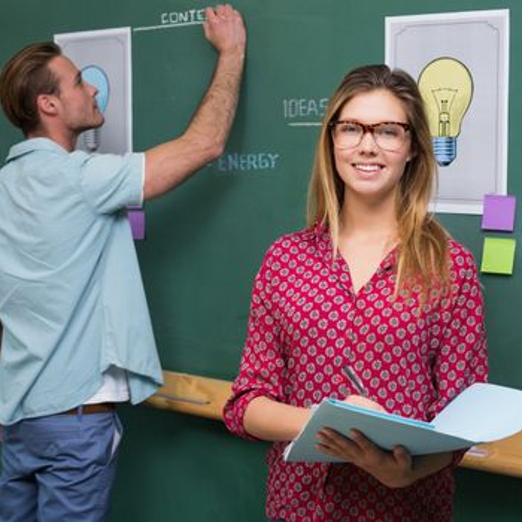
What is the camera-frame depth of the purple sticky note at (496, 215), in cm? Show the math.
Opposite edges: (498, 195), (498, 232)
Physical span parallel to the image plane ≈ 7.7 cm
Span in pixels = 232 - 195 = 37 px
Focal length ≈ 880 px
Distance from the camera = focal length · physical span / span in pixels = 880 · 7.7 / 37 = 183.1 cm
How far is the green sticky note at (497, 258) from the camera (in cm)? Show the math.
Opposite edges: (497, 237), (497, 275)
Physical span parallel to the image plane ≈ 7.9 cm
Span in pixels = 275 - 237 = 38 px
Distance from the camera = focal length · physical span / span in pixels = 880 · 7.9 / 38 = 182.9 cm
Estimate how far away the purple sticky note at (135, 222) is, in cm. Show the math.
Opposite edges: (135, 208), (139, 240)
Physical span parallel to the image plane ≈ 8.9 cm
Span in pixels = √((139 - 135)² + (240 - 208)²) = 32 px
Distance from the camera = focal length · physical span / span in pixels = 880 · 8.9 / 32 = 244.8 cm
